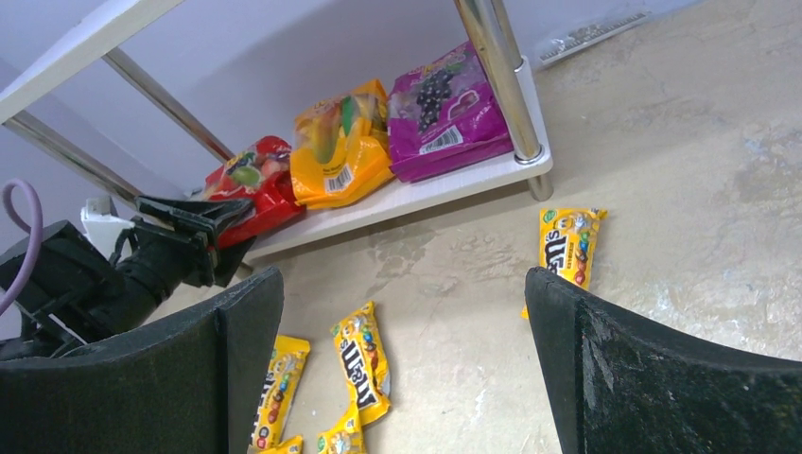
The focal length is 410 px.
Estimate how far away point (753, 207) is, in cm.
35.1
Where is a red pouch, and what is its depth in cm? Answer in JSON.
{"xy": [252, 177], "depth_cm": 54.8}
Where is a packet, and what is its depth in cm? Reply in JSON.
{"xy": [569, 226], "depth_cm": 39.0}
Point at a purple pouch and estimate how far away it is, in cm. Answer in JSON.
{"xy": [446, 123], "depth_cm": 43.9}
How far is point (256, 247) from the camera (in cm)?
56.2
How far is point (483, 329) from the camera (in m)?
0.407
